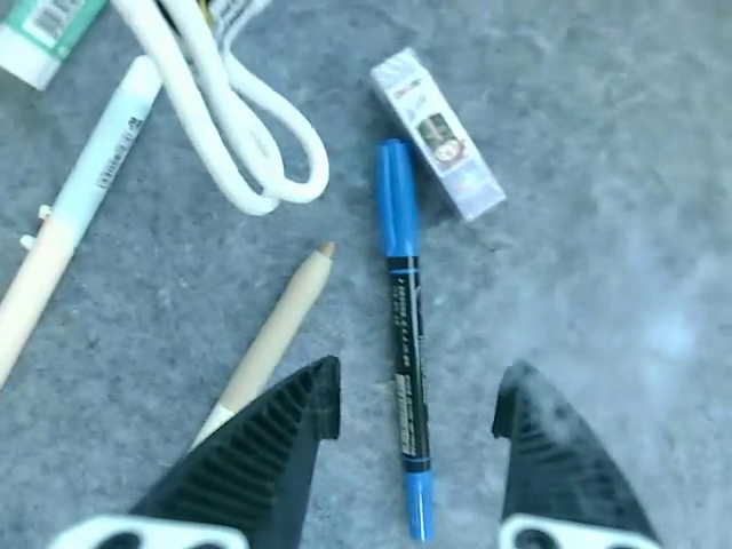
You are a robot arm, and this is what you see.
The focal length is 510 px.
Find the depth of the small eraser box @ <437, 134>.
Roughly 174 millimetres
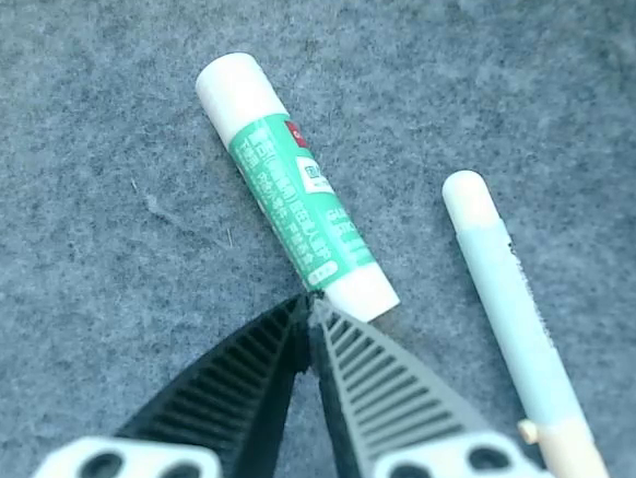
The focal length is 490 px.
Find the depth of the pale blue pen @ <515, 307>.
Roughly 126 millimetres
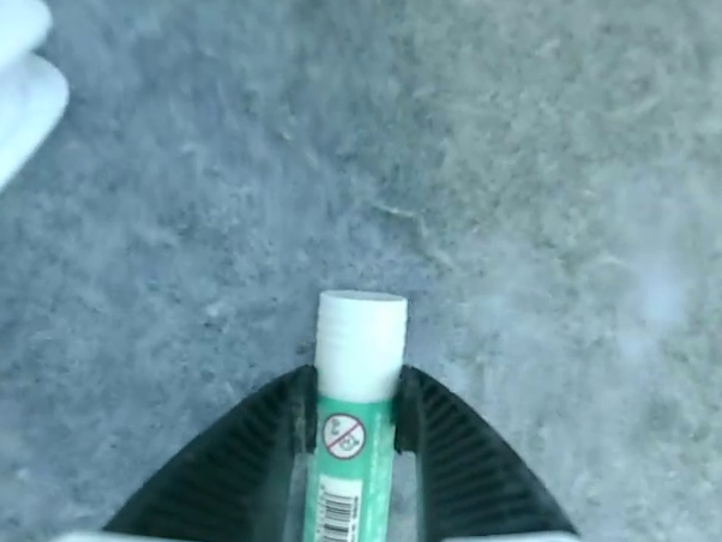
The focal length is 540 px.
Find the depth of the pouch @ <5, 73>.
Roughly 116 millimetres
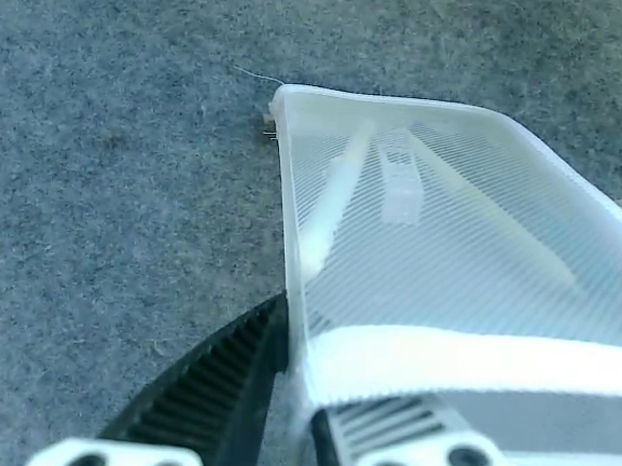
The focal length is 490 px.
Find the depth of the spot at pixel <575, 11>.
Roughly 295 millimetres
